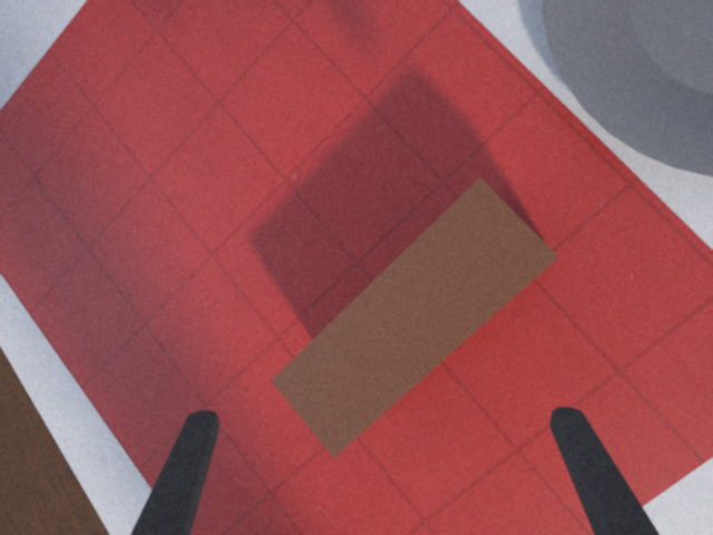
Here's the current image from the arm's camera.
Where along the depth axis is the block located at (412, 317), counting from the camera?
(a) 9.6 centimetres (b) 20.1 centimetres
b
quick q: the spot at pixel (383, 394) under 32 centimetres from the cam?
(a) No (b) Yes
b
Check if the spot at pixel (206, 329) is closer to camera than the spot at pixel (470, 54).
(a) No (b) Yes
a
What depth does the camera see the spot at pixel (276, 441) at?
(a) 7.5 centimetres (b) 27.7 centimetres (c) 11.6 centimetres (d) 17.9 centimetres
b
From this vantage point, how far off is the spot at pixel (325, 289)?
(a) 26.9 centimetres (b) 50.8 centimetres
a
